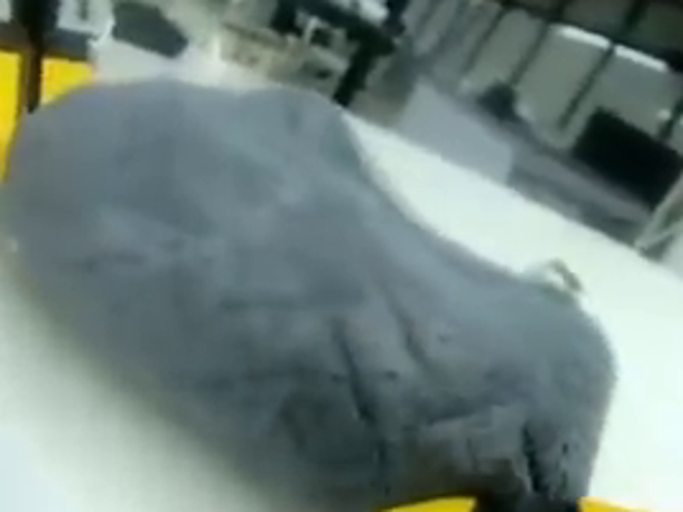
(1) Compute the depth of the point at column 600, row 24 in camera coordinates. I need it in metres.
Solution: 3.924 m from the camera.
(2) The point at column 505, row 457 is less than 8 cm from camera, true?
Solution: no
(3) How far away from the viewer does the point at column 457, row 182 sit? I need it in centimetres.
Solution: Around 70.5 cm.
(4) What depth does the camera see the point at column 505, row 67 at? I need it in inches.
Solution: The camera is 189.4 in from the point at column 505, row 67.
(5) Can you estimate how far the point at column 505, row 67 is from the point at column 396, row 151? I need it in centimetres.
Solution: Best guess: 469.4 cm.
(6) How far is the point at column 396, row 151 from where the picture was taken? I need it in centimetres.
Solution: 67.8 cm from the camera.
